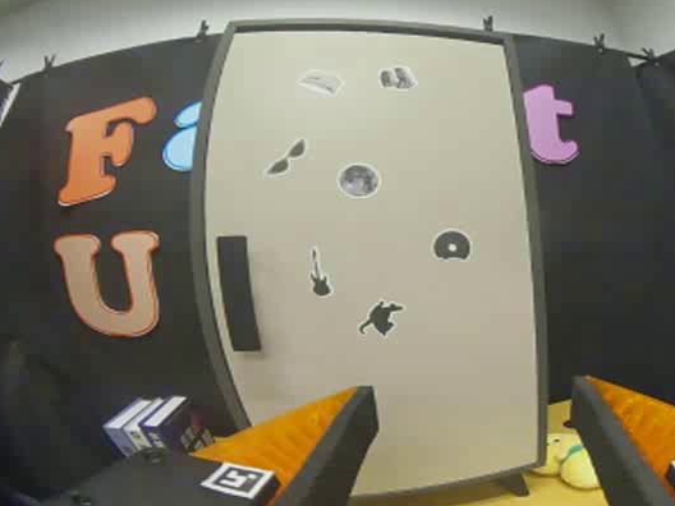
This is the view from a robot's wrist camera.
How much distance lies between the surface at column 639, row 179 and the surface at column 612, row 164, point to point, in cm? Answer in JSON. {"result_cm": 10.4}
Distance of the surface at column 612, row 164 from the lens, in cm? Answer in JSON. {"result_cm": 105.2}
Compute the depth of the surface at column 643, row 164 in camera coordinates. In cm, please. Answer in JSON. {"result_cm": 98.7}
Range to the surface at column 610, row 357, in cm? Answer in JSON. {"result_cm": 103.8}
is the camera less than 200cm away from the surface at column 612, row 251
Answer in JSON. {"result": true}
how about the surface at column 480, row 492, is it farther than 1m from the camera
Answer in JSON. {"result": false}
